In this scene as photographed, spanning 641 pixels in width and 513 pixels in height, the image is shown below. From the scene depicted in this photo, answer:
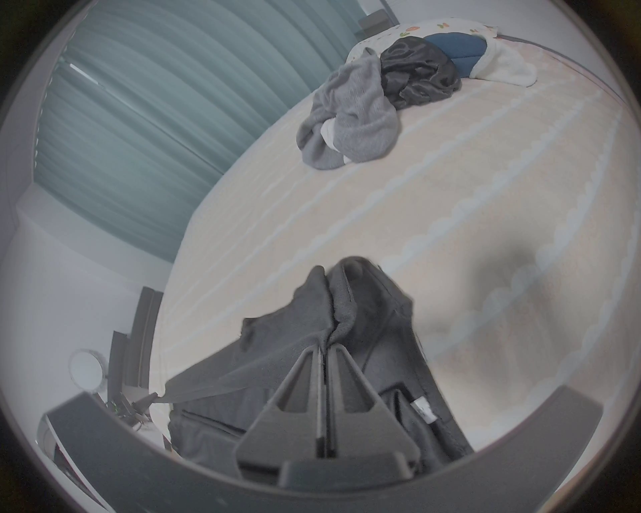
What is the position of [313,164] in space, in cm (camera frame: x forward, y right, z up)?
(27.7, -1.0, 15.9)

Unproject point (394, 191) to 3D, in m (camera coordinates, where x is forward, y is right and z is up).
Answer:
(0.177, 0.083, 0.073)

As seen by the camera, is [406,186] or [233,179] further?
[233,179]

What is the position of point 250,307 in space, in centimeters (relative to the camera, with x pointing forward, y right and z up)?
(24.2, -10.3, -7.5)

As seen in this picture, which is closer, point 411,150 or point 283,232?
point 411,150

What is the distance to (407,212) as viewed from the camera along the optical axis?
158mm

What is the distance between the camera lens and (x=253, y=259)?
28.9 centimetres

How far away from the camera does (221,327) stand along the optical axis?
0.892 ft

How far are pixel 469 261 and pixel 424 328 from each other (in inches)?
2.48

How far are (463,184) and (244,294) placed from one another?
322 millimetres

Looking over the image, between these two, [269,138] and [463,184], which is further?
[269,138]

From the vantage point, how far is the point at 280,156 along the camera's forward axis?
44.9 cm

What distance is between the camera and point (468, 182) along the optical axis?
128mm

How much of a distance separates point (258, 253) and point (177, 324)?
46.2 cm

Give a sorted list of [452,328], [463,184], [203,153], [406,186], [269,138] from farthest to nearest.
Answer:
1. [203,153]
2. [269,138]
3. [406,186]
4. [463,184]
5. [452,328]

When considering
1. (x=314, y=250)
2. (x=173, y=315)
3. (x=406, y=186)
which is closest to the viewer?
(x=406, y=186)

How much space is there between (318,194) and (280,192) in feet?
0.38

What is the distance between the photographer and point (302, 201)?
27.1 centimetres

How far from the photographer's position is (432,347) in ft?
0.34

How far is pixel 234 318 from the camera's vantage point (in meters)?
0.26

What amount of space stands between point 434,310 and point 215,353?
31.4 cm

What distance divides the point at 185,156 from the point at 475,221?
70.70 inches

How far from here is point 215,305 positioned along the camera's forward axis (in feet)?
1.04
